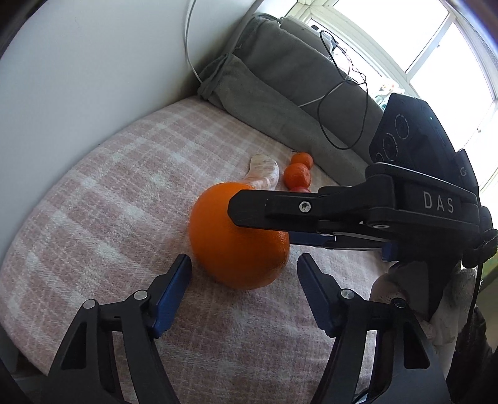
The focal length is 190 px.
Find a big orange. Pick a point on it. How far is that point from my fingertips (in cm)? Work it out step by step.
Where the fingertips would meet: at (245, 256), depth ≈ 13.1 cm
Big orange: at (242, 258), depth ≈ 10.4 cm
Ahead = object depth - fingertip depth = 10.4 - 13.1 = -2.7 cm
Right of the fingertips ≈ -0.1 cm
Down from the fingertips ≈ -0.6 cm
Total distance = sqrt(ahead^2 + right^2 + down^2) = sqrt((-2.7)^2 + (-0.1)^2 + (-0.6)^2) = 2.8 cm
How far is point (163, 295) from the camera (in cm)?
7.3
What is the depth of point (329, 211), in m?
0.072
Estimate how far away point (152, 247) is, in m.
0.120
